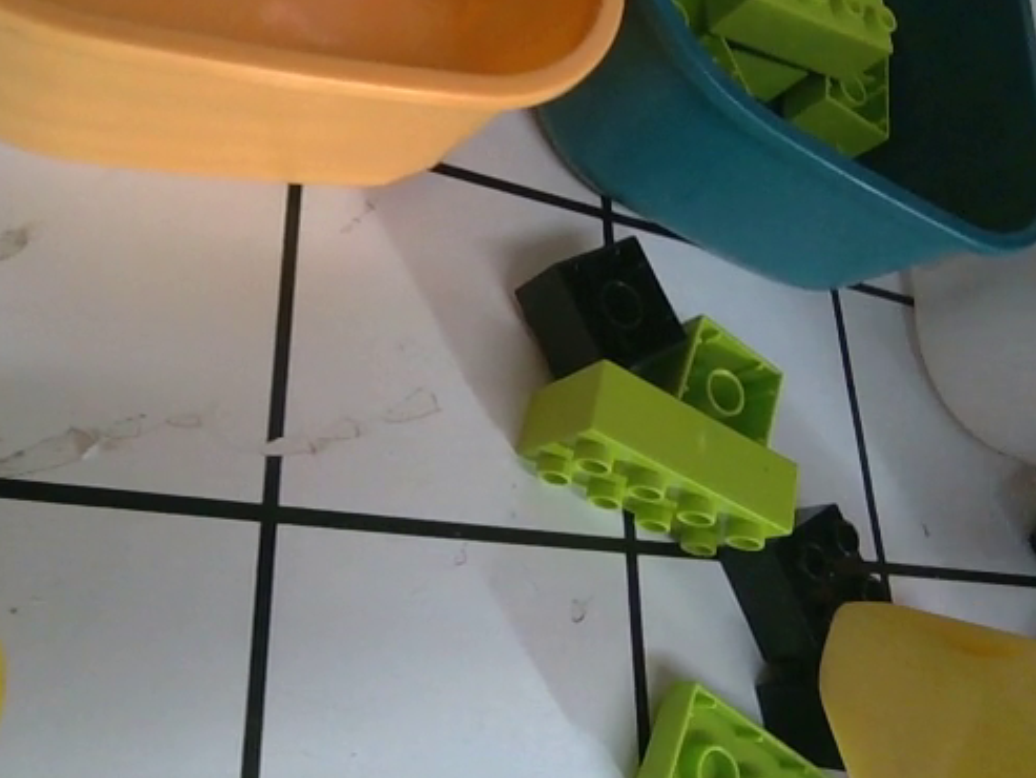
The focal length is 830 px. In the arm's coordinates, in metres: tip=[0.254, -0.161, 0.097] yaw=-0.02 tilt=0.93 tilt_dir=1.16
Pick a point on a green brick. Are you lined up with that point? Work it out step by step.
Green brick: at (608, 436)
Where the gripper would land if it went straight down: (208, 653)
Error right in the picture ≈ 0.079 m
Error up in the picture ≈ 0.047 m
Picture right, in the arm's axes = (cos(yaw), sin(yaw)) = (cos(-0.02), sin(-0.02)) = (1.000, -0.020)
Picture up, in the arm's axes = (-sin(yaw), cos(yaw)) = (0.020, 1.000)
Move = error right × picture right + error up × picture up = 0.079 × (1.000, -0.020) + 0.047 × (0.020, 1.000) = (0.080, 0.045) m
New position = tip + move = (0.254, -0.161) + (0.080, 0.045) = (0.334, -0.116) m
Distance to move = √(0.080² + 0.045²) = 0.092 m
Lined up (within 0.02 m)? 0.092 ≥ 0.02, so no
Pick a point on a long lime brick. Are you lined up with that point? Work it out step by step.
Long lime brick: at (791, 1)
Where the gripper would land if it went straight down: (208, 653)
Error right in the picture ≈ 0.151 m
Error up in the picture ≈ 0.188 m
Picture right, in the arm's axes = (cos(yaw), sin(yaw)) = (cos(-0.02), sin(-0.02)) = (1.000, -0.020)
Picture up, in the arm's axes = (-sin(yaw), cos(yaw)) = (0.020, 1.000)
Move = error right × picture right + error up × picture up = 0.151 × (1.000, -0.020) + 0.188 × (0.020, 1.000) = (0.155, 0.185) m
New position = tip + move = (0.254, -0.161) + (0.155, 0.185) = (0.409, 0.024) m
Distance to move = √(0.155² + 0.185²) = 0.241 m
Lined up (within 0.02 m)? 0.241 ≥ 0.02, so no
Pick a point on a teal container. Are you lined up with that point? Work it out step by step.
Teal container: at (660, 131)
Where the gripper would land if it went straight down: (208, 653)
Error right in the picture ≈ 0.095 m
Error up in the picture ≈ 0.127 m
Picture right, in the arm's axes = (cos(yaw), sin(yaw)) = (cos(-0.02), sin(-0.02)) = (1.000, -0.020)
Picture up, in the arm's axes = (-sin(yaw), cos(yaw)) = (0.020, 1.000)
Move = error right × picture right + error up × picture up = 0.095 × (1.000, -0.020) + 0.127 × (0.020, 1.000) = (0.098, 0.125) m
New position = tip + move = (0.254, -0.161) + (0.098, 0.125) = (0.352, -0.036) m
Distance to move = √(0.098² + 0.125²) = 0.159 m
Lined up (within 0.02 m)? 0.159 ≥ 0.02, so no
